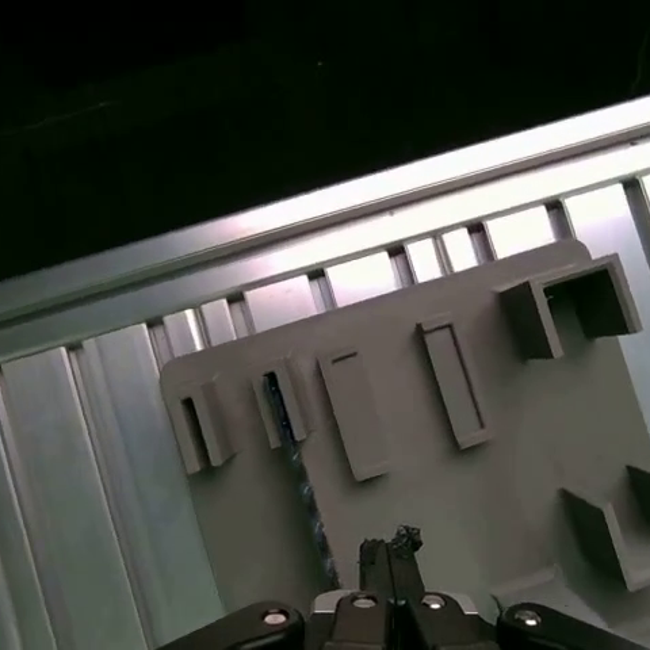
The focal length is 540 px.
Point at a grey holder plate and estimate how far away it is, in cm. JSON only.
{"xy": [463, 406], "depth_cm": 23.5}
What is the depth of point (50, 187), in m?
0.938
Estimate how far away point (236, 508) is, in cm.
24.3
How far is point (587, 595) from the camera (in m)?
0.242
